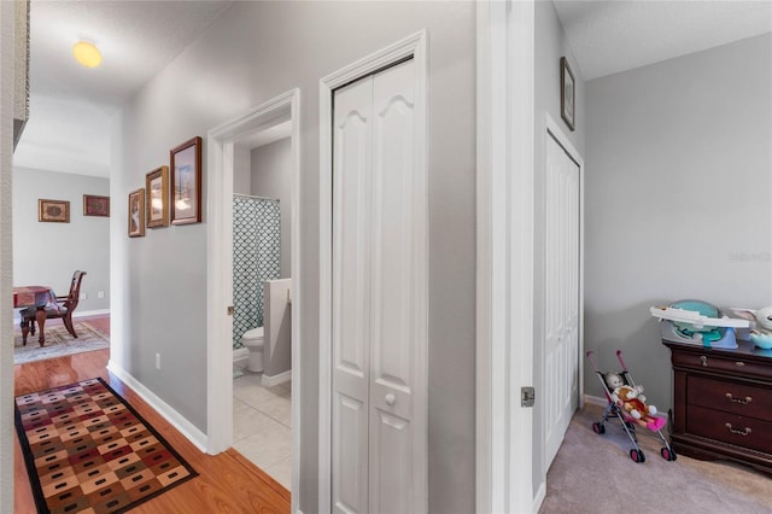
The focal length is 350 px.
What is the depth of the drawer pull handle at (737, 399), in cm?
206.1
